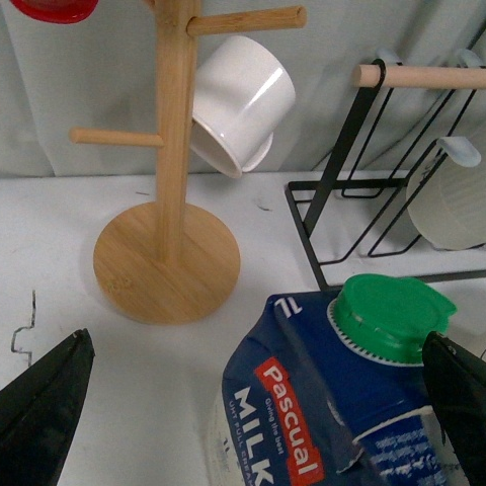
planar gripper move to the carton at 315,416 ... Right: 2.3 centimetres, down: 3.9 centimetres
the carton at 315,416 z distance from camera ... 12.6 centimetres
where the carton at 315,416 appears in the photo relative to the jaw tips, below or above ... Below
